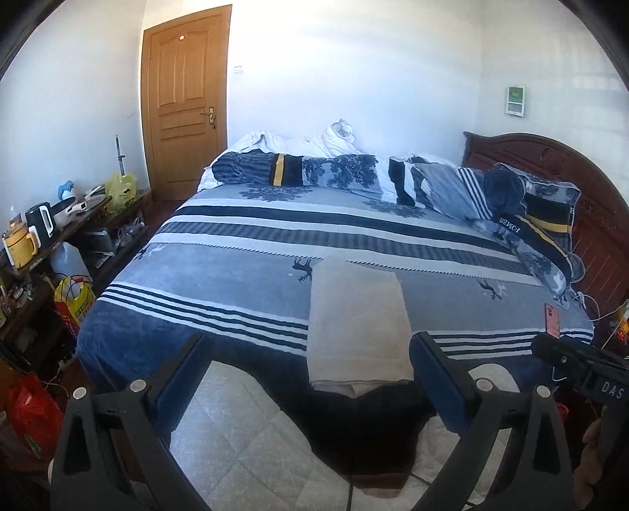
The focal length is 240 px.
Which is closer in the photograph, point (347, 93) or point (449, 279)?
point (449, 279)

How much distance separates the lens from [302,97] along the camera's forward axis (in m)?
1.715

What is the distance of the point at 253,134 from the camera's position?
4.668ft

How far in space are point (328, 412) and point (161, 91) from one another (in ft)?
8.797

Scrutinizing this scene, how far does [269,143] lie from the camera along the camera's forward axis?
1.426 meters

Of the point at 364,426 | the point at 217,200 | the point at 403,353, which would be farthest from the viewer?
the point at 217,200

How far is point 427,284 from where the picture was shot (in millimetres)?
643

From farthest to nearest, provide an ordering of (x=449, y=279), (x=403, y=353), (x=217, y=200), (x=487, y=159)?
(x=487, y=159) > (x=217, y=200) > (x=449, y=279) > (x=403, y=353)

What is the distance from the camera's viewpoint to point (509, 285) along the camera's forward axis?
0.662 metres

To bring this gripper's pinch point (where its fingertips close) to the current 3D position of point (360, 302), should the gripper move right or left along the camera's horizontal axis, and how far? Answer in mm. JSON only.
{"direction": "right", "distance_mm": 106}

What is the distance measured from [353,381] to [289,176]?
1.076m

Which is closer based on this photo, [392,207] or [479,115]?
[392,207]

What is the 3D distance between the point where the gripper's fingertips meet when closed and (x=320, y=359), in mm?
325

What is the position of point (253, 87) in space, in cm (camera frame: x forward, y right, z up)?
(165.0, -51.3, 153.7)

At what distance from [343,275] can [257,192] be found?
771 millimetres

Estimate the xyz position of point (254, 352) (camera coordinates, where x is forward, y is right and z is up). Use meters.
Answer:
(0.441, -0.113, -0.174)

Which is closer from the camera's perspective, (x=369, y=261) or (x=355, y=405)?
(x=355, y=405)

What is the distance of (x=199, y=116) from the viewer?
1.746m

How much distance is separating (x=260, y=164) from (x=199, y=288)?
2.812 ft

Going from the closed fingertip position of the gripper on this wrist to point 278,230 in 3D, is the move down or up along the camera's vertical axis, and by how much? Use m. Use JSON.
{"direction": "up", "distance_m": 0.150}

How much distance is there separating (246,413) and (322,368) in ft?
0.595

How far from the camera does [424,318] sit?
0.540 meters

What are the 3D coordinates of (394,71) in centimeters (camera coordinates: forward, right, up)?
(151.2, 71.5, 167.9)

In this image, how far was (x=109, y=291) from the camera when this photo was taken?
0.496 m

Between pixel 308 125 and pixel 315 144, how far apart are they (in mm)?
597

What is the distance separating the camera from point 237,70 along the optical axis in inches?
60.54

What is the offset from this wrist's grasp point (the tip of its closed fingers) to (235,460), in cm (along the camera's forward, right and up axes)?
(5.6, -8.2, -17.8)
